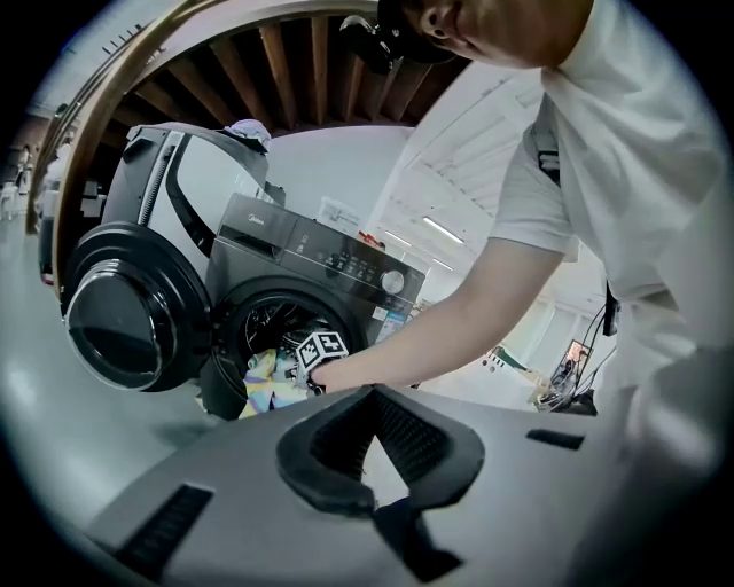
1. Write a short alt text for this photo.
A person in a white T-shirt reaches toward the open door of a front-loading washing machine.
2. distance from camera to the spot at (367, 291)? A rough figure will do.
46cm.
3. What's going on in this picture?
In a fisheye view, someone in a white T-shirt has a hand by some colourful fabric at the opening of a dark front-loading washer, with a wooden-railed staircase behind it.
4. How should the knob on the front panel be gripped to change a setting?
Pinch its rim and twist.
